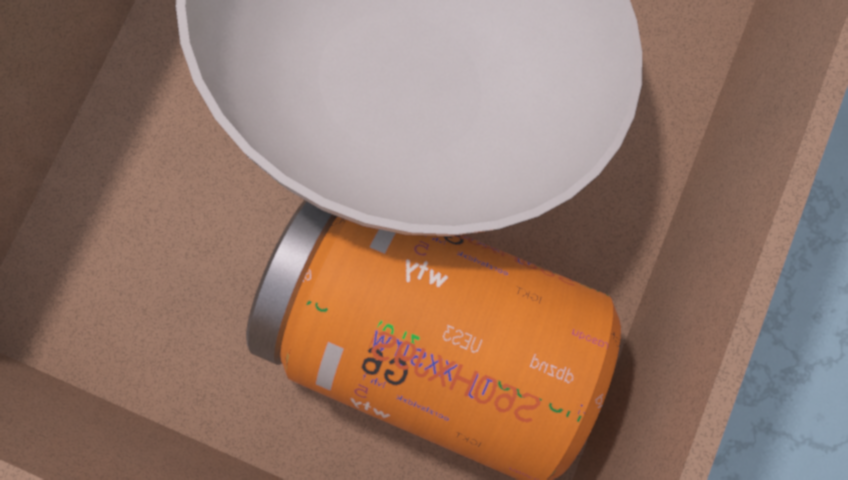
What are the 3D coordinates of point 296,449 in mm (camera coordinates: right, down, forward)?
(-58, 96, 331)

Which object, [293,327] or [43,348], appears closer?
[293,327]

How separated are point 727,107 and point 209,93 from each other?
0.748ft

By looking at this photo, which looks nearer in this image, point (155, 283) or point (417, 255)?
point (417, 255)

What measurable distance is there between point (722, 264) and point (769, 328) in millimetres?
109

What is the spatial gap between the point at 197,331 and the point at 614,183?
0.688 feet

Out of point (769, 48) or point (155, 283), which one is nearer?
point (769, 48)

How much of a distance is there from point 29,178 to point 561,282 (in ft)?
0.813

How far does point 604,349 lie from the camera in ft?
0.851

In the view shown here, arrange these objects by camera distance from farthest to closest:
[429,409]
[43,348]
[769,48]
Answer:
[43,348] > [769,48] > [429,409]

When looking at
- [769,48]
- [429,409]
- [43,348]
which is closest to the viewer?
[429,409]

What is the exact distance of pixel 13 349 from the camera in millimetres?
337

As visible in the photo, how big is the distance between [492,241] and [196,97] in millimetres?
161

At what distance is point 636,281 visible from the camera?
341 millimetres

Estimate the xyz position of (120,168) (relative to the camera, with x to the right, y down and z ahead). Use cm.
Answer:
(-14.7, -3.5, 34.9)

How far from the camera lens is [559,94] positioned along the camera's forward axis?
316mm

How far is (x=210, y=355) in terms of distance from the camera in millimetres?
337

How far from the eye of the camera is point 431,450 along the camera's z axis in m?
0.330

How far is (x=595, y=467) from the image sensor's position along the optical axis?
0.990ft

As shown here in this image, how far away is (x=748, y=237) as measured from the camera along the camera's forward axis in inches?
9.48

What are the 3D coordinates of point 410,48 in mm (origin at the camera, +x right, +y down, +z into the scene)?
(-6, -86, 326)

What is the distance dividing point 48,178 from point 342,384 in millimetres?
190

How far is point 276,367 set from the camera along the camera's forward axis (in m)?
0.336
